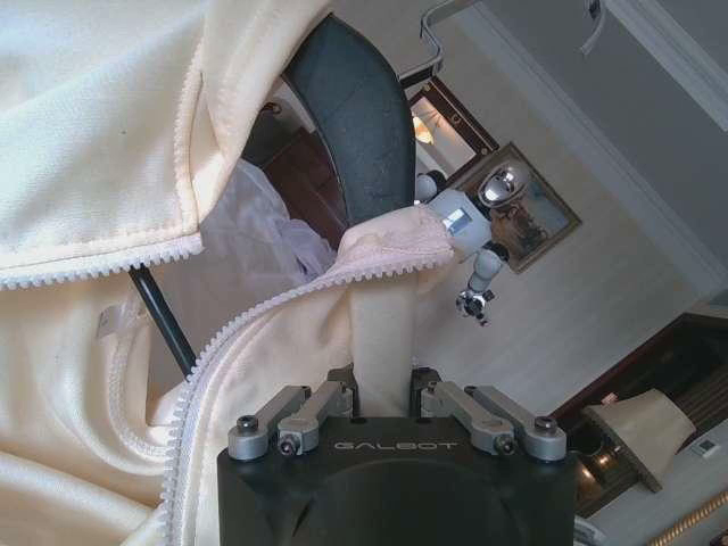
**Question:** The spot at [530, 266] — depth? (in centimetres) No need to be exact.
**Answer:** It's roughly 334 centimetres from the lens.

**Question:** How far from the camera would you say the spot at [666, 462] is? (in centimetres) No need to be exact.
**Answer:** Somewhere near 191 centimetres.

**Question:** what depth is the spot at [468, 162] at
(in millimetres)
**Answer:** It's about 3351 millimetres away.

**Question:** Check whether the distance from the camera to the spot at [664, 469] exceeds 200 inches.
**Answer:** no

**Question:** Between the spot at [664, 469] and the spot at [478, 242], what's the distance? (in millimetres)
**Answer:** Straight line: 1285 millimetres.

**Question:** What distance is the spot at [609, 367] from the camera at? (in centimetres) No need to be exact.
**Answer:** It's roughly 325 centimetres from the lens.

